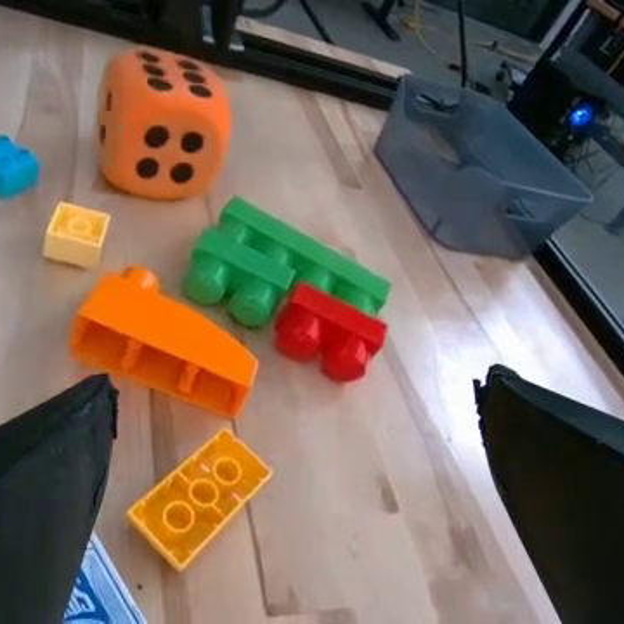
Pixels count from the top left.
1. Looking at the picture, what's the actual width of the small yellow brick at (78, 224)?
32 mm.
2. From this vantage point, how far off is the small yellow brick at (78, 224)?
338 mm.
